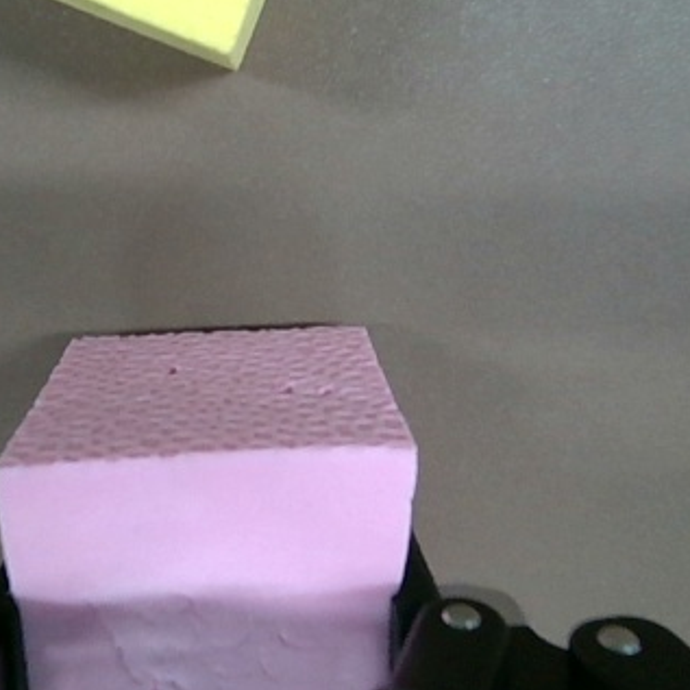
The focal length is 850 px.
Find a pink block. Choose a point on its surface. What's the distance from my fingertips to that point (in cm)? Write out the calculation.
Where the fingertips would meet: pixel (221, 538), depth ~ 16.4 cm
Pink block: pixel (207, 488), depth ~ 11.4 cm
Forward = object depth - fingertip depth = 11.4 - 16.4 = -5.0 cm
Right of the fingertips ~ 0.1 cm
Down from the fingertips ~ -2.5 cm
Total distance = sqrt(forward**2 + right**2 + down**2) = sqrt((-5.0)**2 + 0.1**2 + (-2.5)**2) = 5.6 cm
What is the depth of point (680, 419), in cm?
19.0
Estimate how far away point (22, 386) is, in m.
0.185
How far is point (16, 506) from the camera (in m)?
0.114
